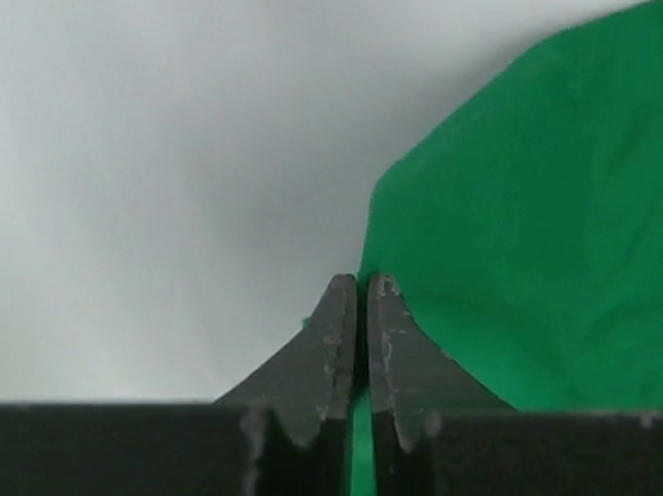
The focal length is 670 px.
Give the depth of the spot at (172,89) relative to the camera. In millimeters, please.

303

What's the depth of the spot at (150,126) in this frame, in millimeters?

306

In three-dimensional space, how far apart are the spot at (106,73) and the spot at (497,135), in millimeters?

180

i need the depth for the spot at (575,143)
In millimeters, please.

267

